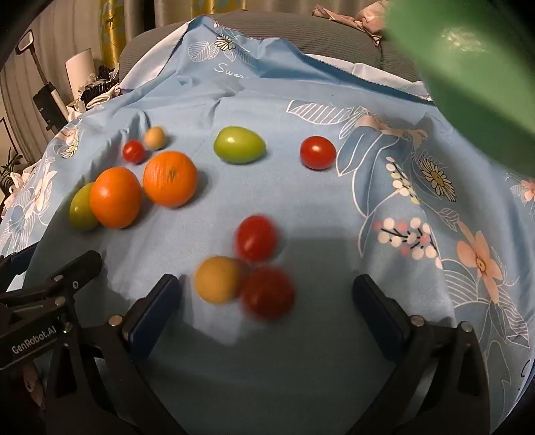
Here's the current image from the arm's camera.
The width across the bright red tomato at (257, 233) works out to 2.5 centimeters.
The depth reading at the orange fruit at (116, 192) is 11.6 centimeters.
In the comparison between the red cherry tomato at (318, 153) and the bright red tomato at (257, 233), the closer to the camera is the bright red tomato.
